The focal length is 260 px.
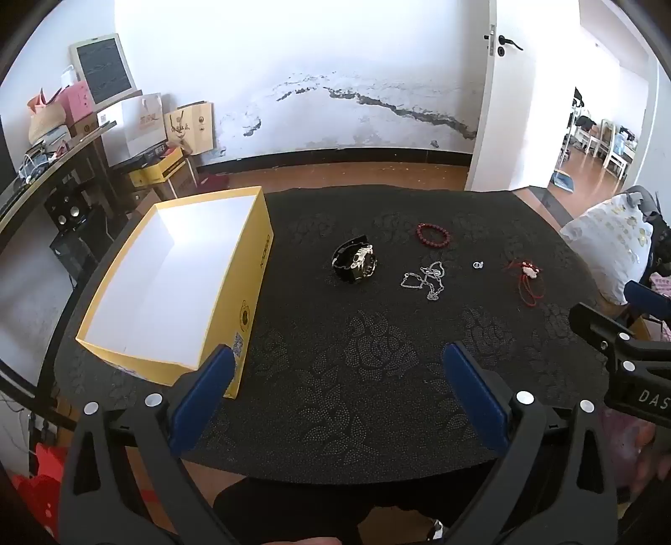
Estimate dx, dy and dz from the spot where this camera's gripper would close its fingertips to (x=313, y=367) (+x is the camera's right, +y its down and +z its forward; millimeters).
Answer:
(-28, 86, 176)

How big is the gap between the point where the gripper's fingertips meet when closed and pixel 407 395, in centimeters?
20.3

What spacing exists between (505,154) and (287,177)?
135.5 cm

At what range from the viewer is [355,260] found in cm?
36.9

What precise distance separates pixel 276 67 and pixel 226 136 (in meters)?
0.582

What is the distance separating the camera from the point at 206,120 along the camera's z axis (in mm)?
1276

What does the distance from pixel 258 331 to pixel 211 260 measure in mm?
182

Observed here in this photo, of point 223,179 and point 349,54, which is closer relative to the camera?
point 349,54

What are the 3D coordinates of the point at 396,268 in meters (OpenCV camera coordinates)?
(0.097, -0.006, 0.411)

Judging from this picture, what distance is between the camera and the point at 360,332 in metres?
0.337

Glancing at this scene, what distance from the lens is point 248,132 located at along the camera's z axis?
4.783ft

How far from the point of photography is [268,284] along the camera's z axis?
0.399 metres

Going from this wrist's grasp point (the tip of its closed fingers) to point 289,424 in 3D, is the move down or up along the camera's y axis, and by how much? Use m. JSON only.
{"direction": "down", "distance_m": 0.144}

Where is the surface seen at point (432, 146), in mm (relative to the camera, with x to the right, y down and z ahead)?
(662, -865, 1542)

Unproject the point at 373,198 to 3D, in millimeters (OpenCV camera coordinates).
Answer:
(81, -159, 546)

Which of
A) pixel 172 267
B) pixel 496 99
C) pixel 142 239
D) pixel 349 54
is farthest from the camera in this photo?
pixel 349 54

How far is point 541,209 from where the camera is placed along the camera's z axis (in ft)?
4.247

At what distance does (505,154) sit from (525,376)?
4.492 feet

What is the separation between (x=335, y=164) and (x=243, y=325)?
5.077 feet

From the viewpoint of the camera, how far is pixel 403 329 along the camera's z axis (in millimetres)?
336

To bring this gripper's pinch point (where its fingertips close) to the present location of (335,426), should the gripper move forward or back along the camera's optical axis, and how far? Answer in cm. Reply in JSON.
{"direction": "forward", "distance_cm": 12.4}

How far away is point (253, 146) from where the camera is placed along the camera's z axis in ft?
5.044

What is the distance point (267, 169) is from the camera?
5.442 feet

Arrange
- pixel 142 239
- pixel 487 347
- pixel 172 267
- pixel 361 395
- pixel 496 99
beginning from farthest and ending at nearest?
pixel 496 99, pixel 172 267, pixel 142 239, pixel 487 347, pixel 361 395

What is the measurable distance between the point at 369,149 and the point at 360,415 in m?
1.650

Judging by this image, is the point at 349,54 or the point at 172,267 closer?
the point at 172,267

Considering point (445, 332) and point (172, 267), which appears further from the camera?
point (172, 267)
